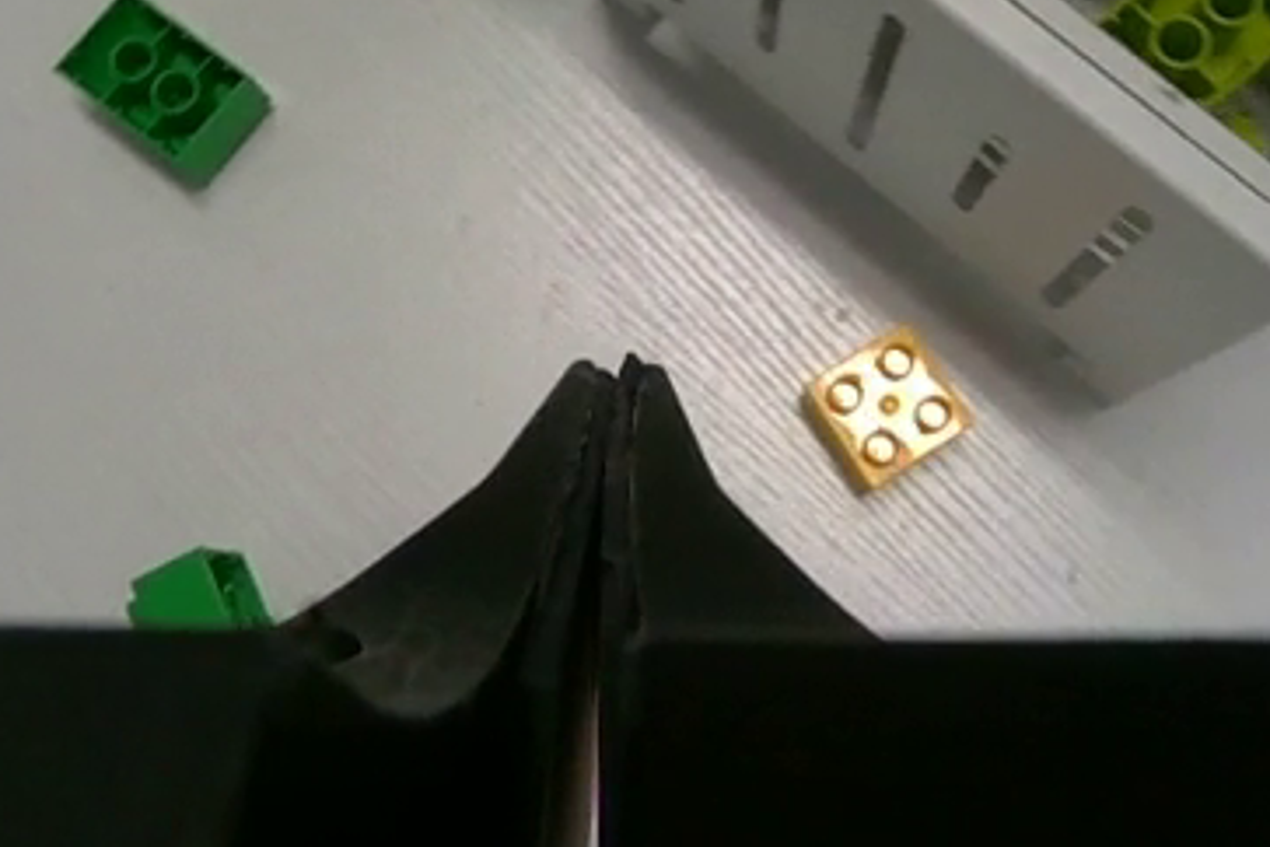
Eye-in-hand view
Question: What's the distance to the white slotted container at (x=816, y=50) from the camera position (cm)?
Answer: about 32.0 centimeters

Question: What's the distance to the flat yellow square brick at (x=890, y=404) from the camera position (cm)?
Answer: about 35.1 centimeters

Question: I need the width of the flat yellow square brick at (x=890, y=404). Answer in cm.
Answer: about 3.3 centimeters

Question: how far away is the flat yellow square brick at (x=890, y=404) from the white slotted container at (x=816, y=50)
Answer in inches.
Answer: about 3.7 inches

